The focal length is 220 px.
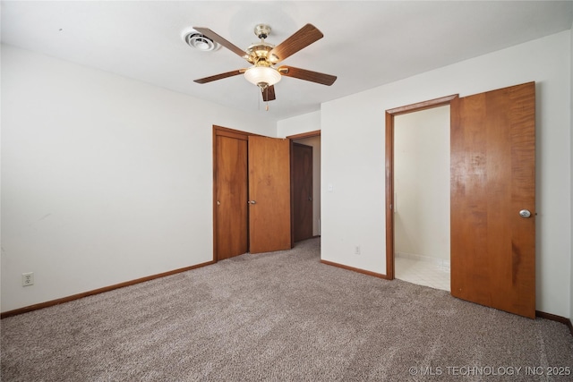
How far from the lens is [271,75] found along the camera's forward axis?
5.61 ft

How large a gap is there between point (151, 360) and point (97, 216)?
1.74 m

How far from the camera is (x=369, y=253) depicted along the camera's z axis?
2955 mm

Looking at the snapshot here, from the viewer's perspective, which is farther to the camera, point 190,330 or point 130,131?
point 130,131

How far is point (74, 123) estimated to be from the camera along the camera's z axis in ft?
7.59

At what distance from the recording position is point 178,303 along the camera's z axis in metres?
2.24

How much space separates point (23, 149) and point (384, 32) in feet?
11.0

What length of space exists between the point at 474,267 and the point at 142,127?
13.0ft

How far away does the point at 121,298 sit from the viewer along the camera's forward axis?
235 centimetres

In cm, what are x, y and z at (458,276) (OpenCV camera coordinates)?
(175, 87, 228)

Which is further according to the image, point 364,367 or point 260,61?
point 260,61

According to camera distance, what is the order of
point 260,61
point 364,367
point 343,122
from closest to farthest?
point 364,367
point 260,61
point 343,122

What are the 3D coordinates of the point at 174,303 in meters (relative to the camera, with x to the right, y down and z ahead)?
(-1.12, 1.12, 2.24)

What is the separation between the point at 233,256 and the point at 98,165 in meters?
2.26

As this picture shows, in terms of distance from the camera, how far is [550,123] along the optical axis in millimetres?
1920

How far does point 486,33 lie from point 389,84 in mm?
1001

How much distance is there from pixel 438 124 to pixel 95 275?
482 cm

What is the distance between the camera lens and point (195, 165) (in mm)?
3291

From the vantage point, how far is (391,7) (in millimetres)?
1597

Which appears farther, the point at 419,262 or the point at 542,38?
the point at 419,262

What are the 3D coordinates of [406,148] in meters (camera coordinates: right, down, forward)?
(1.97, -0.70, 3.68)

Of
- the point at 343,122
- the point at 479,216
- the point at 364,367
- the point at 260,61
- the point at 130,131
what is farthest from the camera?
the point at 343,122

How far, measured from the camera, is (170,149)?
302 cm
